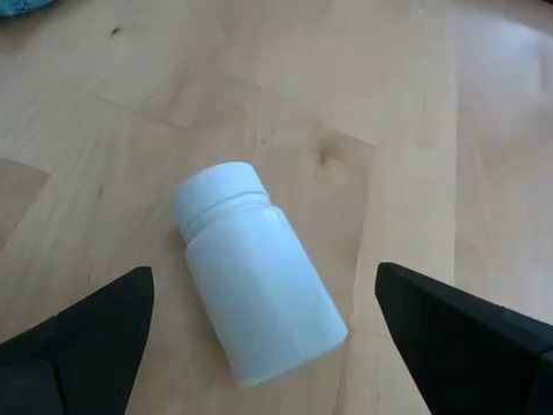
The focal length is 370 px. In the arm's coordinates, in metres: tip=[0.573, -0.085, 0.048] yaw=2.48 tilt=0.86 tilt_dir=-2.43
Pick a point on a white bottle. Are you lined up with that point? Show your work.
White bottle: pixel (258, 277)
Spot straight below the gripper: (259, 280)
Gap right in the image ≈ -0.001 m
Gap up in the image ≈ 0.001 m
Image right, in the arm's axes = (cos(yaw), sin(yaw)) = (cos(2.48), sin(2.48)) = (-0.789, 0.614)
Image up, in the arm's axes = (-sin(yaw), cos(yaw)) = (-0.614, -0.789)
Move = gap right * image right + gap up * image up = -0.001 * (-0.789, 0.614) + 0.001 * (-0.614, -0.789) = (0.000, -0.001) m
Target = tip + move = (0.573, -0.085) + (0.000, -0.001) = (0.573, -0.086) m
Distance to move = sqrt(0.000^2 + (-0.001)^2) = 0.001 m
Lined up (within 0.02 m)? 0.001 < 0.02, so yes
